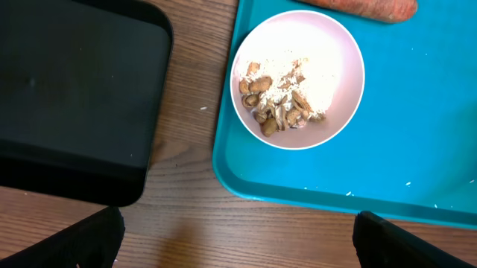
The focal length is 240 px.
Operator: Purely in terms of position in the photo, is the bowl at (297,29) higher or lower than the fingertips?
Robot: Higher.
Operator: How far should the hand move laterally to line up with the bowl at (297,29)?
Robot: Right: 5.2 cm.
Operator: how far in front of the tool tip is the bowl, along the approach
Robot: Roughly 16.4 cm.
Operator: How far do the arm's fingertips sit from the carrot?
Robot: Roughly 24.5 cm.
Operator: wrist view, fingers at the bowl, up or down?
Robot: Up.
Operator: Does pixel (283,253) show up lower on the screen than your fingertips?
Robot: Yes.
